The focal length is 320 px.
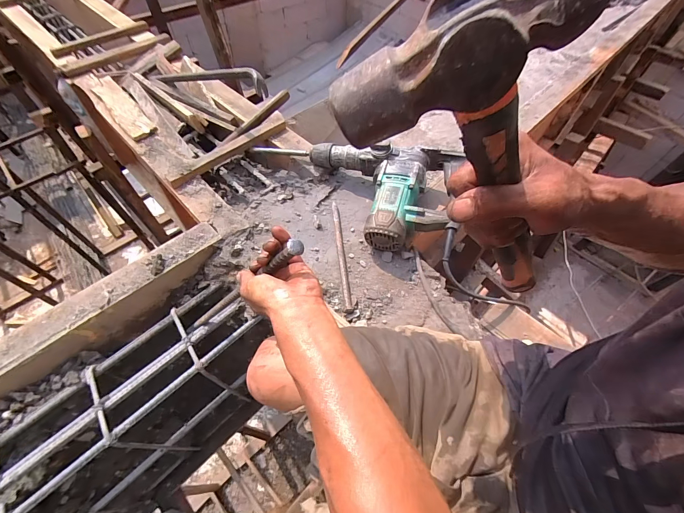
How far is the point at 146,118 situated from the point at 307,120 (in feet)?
1.483

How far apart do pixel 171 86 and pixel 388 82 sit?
103.4 centimetres

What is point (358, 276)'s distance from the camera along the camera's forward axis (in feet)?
2.043

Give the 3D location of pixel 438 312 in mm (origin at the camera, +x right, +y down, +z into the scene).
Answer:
(174, 102, 571)

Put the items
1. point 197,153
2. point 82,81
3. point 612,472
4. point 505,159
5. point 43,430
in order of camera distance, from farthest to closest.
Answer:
point 82,81, point 197,153, point 43,430, point 612,472, point 505,159

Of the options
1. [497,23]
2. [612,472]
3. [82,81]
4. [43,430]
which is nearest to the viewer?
[497,23]

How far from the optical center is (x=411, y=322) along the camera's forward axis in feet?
1.881

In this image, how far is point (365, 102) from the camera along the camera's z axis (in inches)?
5.86

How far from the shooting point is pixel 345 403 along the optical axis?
0.867ft

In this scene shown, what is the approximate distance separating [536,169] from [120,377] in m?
0.746

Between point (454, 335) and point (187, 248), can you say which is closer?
point (454, 335)

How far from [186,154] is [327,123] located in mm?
462

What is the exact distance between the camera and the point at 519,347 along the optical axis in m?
0.412

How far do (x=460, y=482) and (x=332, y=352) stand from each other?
199 mm

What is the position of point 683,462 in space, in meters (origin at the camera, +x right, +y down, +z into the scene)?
(0.196, 0.118, 0.181)

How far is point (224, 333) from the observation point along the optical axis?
26.80 inches

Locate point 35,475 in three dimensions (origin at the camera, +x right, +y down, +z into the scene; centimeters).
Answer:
(-49.4, 35.3, 50.9)

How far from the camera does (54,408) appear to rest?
52.2 centimetres

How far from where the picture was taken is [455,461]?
1.087ft

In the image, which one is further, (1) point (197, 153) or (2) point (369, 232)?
(1) point (197, 153)

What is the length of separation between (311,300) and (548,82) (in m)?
1.405

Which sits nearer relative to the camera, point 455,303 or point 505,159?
point 505,159

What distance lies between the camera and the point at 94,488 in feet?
1.982
